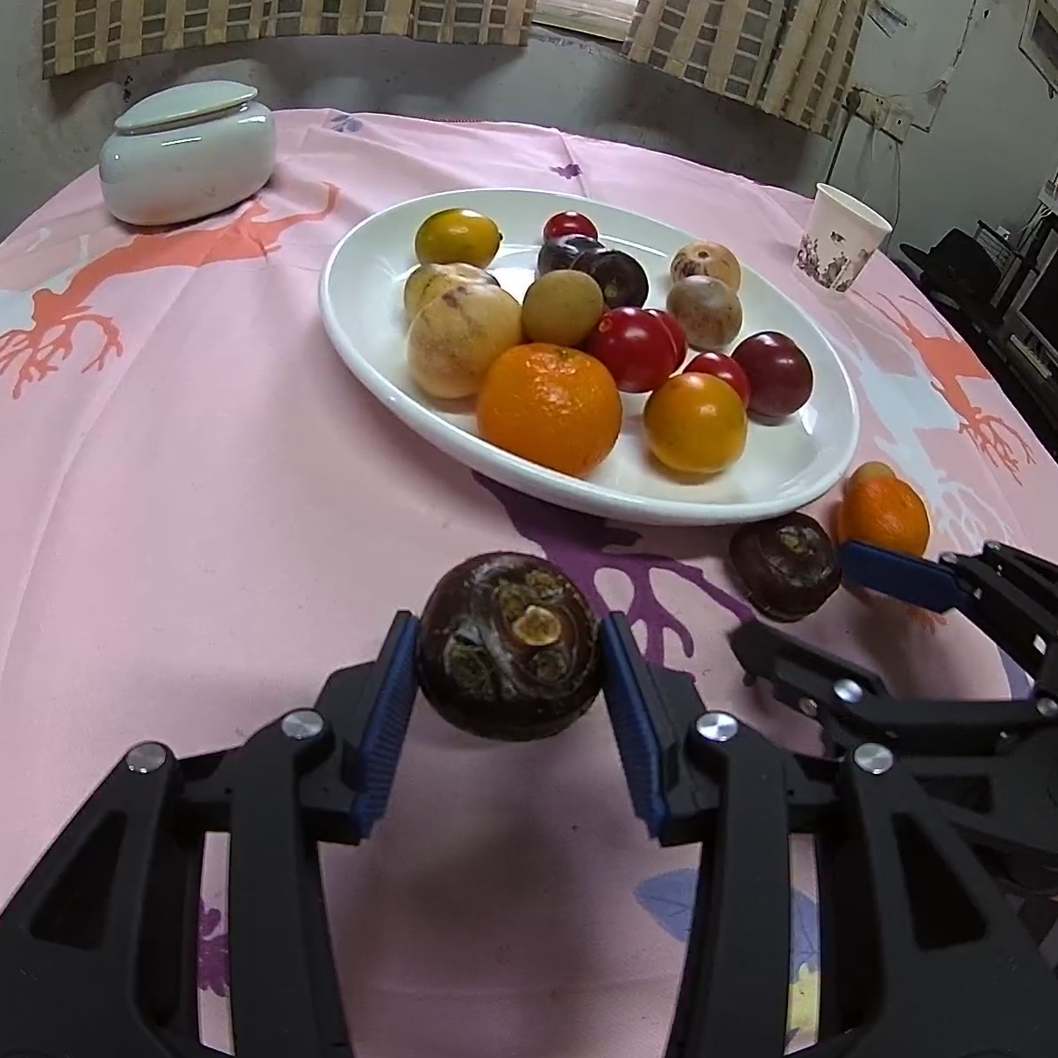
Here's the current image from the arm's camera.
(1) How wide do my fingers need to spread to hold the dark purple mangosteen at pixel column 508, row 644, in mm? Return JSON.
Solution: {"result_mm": 38}
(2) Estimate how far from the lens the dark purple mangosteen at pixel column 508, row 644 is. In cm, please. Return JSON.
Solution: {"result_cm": 10.4}
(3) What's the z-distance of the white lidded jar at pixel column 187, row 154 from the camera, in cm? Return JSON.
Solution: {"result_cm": 25.2}
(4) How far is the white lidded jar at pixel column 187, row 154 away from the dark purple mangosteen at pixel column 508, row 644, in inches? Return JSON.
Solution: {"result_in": 13.8}
